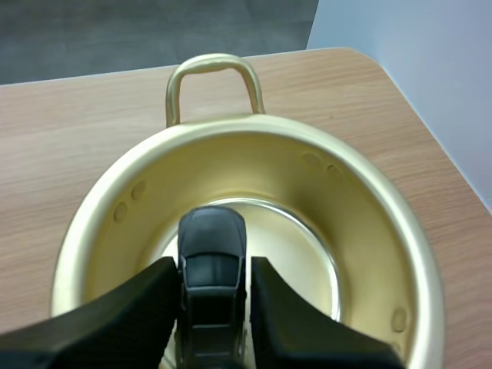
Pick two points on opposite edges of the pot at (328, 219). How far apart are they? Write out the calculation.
Physical size ≈ 14.5 cm
Opposite edges: (100, 179), (419, 226)
Size in the image = √((419 − 100)² + (226 − 179)²) = 322 px
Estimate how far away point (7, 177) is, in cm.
20.8
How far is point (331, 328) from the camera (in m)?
0.062
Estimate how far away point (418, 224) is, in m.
0.134
